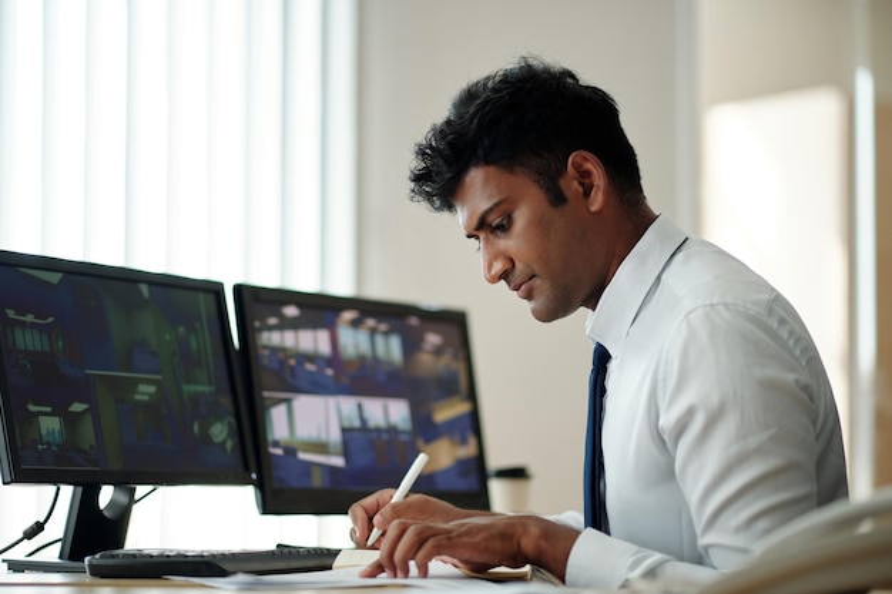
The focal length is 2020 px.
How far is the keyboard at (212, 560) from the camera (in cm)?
229.1
